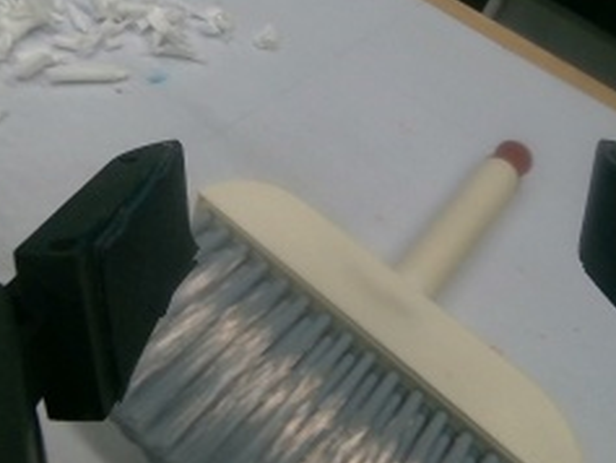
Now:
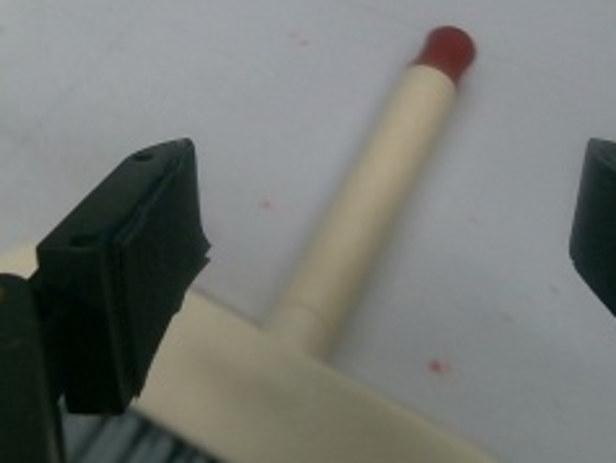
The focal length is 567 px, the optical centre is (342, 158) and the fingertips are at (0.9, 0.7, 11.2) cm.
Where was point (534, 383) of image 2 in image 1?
[559, 381]
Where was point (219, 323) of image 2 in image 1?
[364, 257]
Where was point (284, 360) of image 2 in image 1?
[409, 292]
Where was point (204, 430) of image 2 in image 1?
[355, 312]
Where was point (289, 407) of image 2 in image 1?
[412, 318]
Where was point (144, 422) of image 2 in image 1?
[311, 303]
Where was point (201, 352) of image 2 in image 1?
[354, 268]
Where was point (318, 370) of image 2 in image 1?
[431, 306]
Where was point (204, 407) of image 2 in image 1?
[356, 298]
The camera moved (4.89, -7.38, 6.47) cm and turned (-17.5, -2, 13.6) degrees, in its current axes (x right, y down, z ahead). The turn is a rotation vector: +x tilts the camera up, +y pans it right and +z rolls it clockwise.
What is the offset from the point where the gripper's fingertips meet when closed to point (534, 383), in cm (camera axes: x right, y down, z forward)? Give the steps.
In image 1: (559, 381)
Lens distortion: small
Corrected for the turn = (559, 381) rotated by (17.5, 2, -13.6) degrees = (594, 145)
Disparity in y = 145 - 383 = -238 px
Pixels from centre = 145 - 158 = -13 px
Depth = (focal length · move down - pixels from centre · move ahead) / disparity = (567 · (-7.38) - (-13) · 6.47) / (-238) = (-4184.46 - (-84.11)) / (-238) = -4100.35 / (-238) = 17.2 cm
Right of the camera = (x - centre x) · depth / focal length = (534 - 342) · 17.2 / 567 = 5.8 cm
Down from the camera = (y - centre y) · depth / focal length = (383 - 158) · 17.2 / 567 = 6.8 cm
From the fingertips = (right, down, depth) - fingertips = (5.8, 6.8, 17.2) - (0.9, 0.7, 11.2) = (4.9, 6.1, 6.0) cm
Between the fingers? no
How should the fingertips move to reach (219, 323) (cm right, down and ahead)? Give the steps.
In image 1: (364, 257)
Lens distortion: small
Corrected for the turn = (364, 257) rotated by (17.5, 2, -13.6) degrees = (386, 74)
Disparity in y = 74 - 323 = -249 px
Pixels from centre = 74 - 158 = -84 px
Depth = (focal length · move down - pixels from centre · move ahead) / disparity = (567 · (-7.38) - (-84) · 6.47) / (-249) = (-4184.46 - (-543.48)) / (-249) = -3640.98 / (-249) = 14.6 cm
Right of the camera = (x - centre x) · depth / focal length = (219 - 342) · 14.6 / 567 = -3.2 cm
Down from the camera = (y - centre y) · depth / focal length = (323 - 158) · 14.6 / 567 = 4.2 cm
From the fingertips = (right, down, depth) - fingertips = (-3.2, 4.2, 14.6) - (0.9, 0.7, 11.2) = (-4.1, 3.5, 3.4) cm
Between the fingers? no
